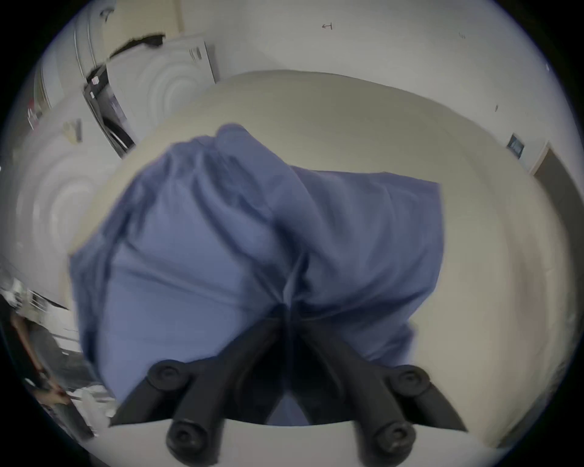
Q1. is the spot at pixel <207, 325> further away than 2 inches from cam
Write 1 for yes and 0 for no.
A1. 1

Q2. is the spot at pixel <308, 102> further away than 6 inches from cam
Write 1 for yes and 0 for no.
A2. 1

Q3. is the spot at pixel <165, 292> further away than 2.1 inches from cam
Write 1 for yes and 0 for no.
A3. 1

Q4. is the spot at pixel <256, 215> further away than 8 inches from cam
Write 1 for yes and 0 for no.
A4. 0

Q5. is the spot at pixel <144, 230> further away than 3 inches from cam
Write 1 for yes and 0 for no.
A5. 1

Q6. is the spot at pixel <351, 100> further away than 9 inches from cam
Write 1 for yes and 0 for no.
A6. 1

